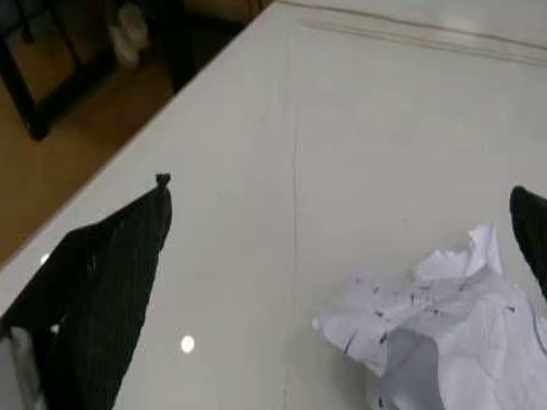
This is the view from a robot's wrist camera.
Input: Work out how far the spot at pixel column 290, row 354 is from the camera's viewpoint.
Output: 21.3 centimeters
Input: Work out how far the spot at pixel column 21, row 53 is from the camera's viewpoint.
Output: 207.2 centimeters
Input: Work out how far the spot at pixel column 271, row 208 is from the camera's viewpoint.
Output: 27.3 centimeters
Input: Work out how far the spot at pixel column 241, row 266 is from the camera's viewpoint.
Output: 24.8 centimeters
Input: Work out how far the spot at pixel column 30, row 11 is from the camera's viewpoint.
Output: 220.2 centimeters
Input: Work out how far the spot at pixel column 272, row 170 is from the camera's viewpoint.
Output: 29.4 centimeters
